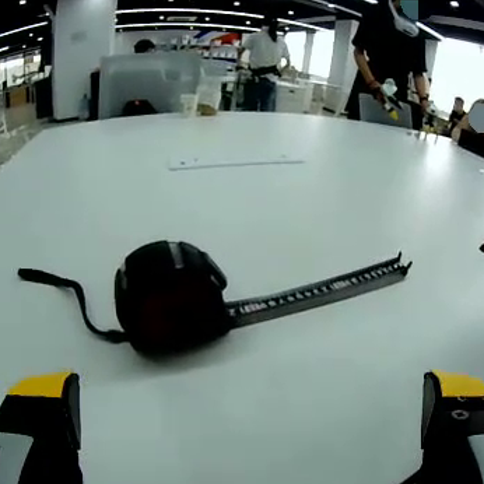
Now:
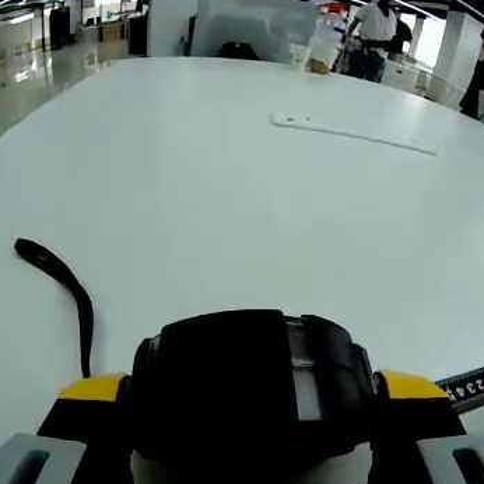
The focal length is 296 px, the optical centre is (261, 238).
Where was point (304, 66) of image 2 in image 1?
[194, 111]
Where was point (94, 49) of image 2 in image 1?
[2, 117]
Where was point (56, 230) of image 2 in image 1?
[43, 263]
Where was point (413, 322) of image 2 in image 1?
[274, 268]
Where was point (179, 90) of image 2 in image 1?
[97, 154]
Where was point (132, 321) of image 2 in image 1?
[106, 297]
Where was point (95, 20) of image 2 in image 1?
[1, 85]
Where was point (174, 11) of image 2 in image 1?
[75, 70]
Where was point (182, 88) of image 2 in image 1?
[99, 152]
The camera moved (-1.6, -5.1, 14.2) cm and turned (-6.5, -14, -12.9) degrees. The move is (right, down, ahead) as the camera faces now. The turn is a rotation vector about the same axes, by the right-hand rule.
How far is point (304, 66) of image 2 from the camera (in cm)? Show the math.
Match in image 1: (194, 111)
Lens distortion: too large to triangulate
Estimated depth: about 76.7 cm
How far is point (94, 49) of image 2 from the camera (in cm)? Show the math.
Match in image 1: (2, 117)
Lens distortion: too large to triangulate
Estimated depth: about 369.3 cm
